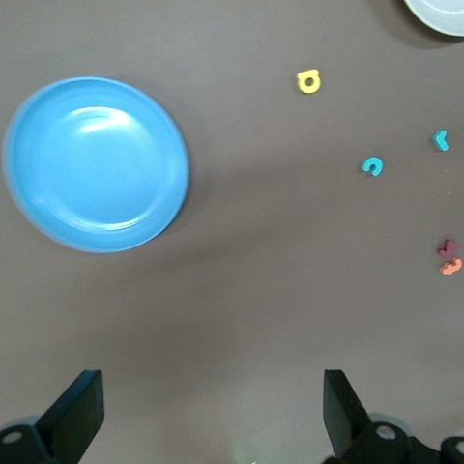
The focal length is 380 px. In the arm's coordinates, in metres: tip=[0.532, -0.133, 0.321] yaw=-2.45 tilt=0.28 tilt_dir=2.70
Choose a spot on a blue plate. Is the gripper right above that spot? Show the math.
Blue plate: at (96, 169)
Going straight down, the gripper lands at: (197, 199)
Error right in the picture ≈ -0.116 m
Error up in the picture ≈ 0.043 m
Picture right, in the arm's axes = (cos(yaw), sin(yaw)) = (cos(-2.45), sin(-2.45)) = (-0.770, -0.638)
Picture up, in the arm's axes = (-sin(yaw), cos(yaw)) = (0.638, -0.770)
Move = error right · picture right + error up · picture up = -0.116 · (-0.770, -0.638) + 0.043 · (0.638, -0.770) = (0.117, 0.041) m
New position = tip + move = (0.532, -0.133) + (0.117, 0.041) = (0.649, -0.092) m
Length of the move = √(0.117² + 0.041²) = 0.124 m
Lined up (within 0.02 m)? 0.124 ≥ 0.02, so no
